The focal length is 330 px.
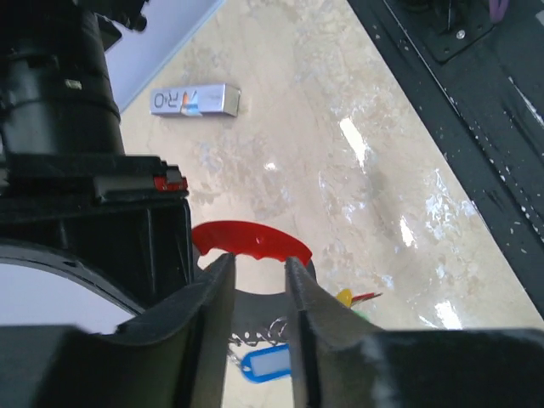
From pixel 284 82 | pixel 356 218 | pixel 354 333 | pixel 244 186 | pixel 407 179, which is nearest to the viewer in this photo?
pixel 354 333

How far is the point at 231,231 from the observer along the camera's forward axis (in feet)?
0.81

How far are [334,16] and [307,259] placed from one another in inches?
15.65

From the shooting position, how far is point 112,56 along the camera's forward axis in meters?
0.68

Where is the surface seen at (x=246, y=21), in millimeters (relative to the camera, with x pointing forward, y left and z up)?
(578, 55, 325)

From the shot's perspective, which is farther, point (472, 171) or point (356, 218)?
point (356, 218)

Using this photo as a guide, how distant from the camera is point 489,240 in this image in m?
0.40

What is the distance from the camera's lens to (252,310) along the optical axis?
23.0 cm

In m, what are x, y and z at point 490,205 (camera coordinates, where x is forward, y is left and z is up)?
(0.399, -0.258, 0.002)

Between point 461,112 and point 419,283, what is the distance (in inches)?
8.87

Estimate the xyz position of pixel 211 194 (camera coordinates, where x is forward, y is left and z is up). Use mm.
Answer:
(622, 124, 23)

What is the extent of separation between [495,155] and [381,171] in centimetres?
13.6

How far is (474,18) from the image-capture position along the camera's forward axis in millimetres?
392

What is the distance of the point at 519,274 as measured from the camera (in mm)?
384

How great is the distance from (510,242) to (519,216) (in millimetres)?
33

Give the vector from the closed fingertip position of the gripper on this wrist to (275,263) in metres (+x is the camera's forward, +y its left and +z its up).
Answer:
(0.405, -0.005, -0.071)

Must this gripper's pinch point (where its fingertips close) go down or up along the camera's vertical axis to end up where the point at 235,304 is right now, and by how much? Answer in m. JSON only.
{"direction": "down", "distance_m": 0.043}

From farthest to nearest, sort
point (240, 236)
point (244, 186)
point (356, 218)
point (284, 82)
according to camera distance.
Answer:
point (244, 186) > point (284, 82) > point (356, 218) > point (240, 236)

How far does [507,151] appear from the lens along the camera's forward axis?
1.264ft

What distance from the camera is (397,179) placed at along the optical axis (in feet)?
1.49

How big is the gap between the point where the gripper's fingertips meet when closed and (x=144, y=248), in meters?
0.07

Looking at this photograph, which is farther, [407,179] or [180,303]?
[407,179]

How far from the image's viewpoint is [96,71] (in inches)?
7.06

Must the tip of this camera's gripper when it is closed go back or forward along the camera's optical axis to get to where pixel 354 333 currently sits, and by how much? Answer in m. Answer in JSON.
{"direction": "back", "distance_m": 0.077}

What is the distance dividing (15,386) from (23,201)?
0.449ft

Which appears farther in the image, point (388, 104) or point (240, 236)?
point (388, 104)

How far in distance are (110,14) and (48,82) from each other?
1.78 inches
